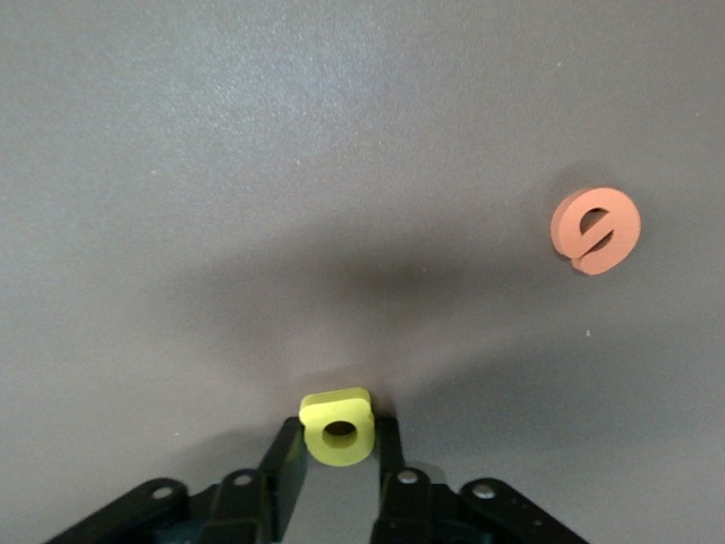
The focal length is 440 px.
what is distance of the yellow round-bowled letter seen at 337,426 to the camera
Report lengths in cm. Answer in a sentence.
I'd say 15.7 centimetres.
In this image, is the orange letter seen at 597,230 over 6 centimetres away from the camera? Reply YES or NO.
YES
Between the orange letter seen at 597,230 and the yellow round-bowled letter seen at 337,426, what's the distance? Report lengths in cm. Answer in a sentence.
It comes to 10.9 centimetres.
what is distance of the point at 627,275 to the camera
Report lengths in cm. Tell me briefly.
Looks like 14.7 centimetres.
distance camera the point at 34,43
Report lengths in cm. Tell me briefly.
About 12.9 centimetres from the camera.
